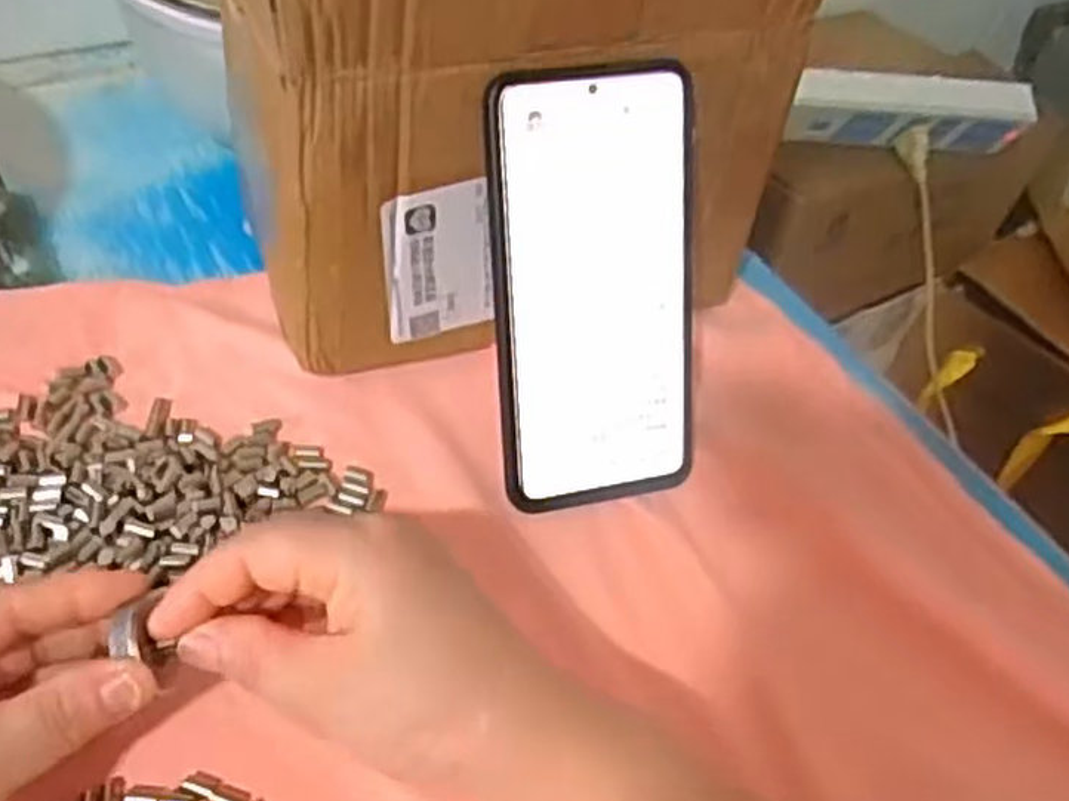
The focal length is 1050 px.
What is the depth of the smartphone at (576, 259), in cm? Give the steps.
Opposite edges: (584, 68), (584, 505)
Physical size parallel to the image plane: about 16.3 cm
Apparent size = 505 - 68 = 437 px
Depth = focal length * physical size / apparent size = 1050 * 16.3 / 437 = 39.2 cm
